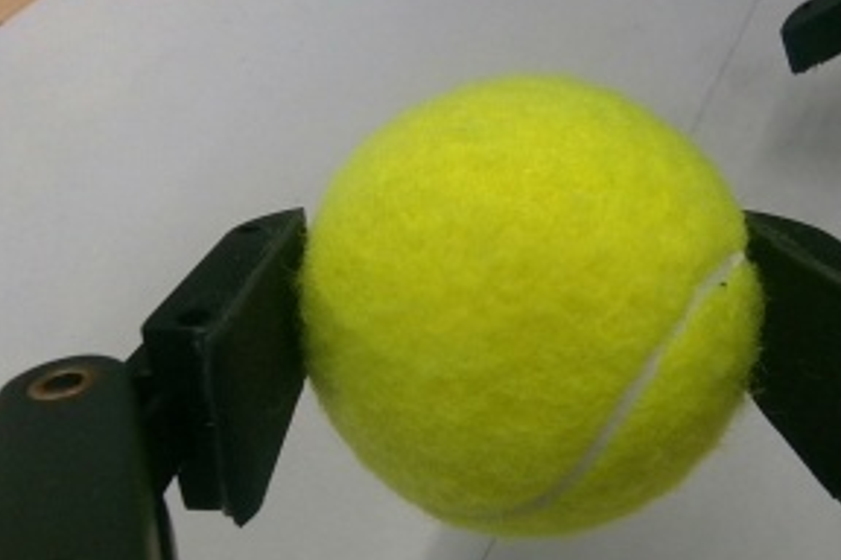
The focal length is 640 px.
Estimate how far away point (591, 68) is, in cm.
27.8
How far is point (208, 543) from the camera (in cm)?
17.7
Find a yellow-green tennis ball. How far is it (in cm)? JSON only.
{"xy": [532, 301], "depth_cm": 7.7}
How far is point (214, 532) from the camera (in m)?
0.178
